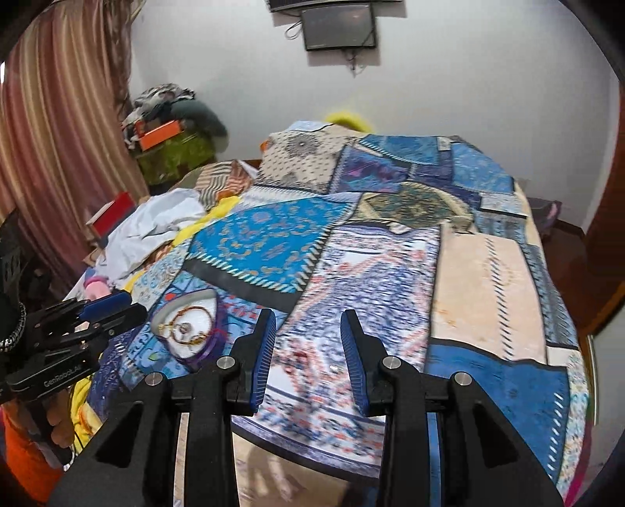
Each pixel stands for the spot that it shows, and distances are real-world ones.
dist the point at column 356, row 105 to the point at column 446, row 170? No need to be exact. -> 91 cm.
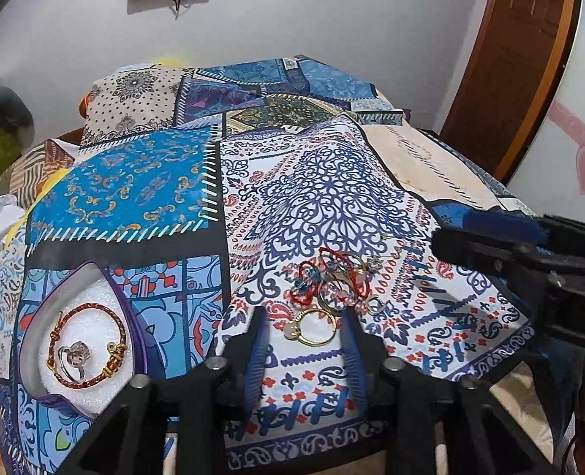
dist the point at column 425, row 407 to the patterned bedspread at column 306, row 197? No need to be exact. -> 14 cm.
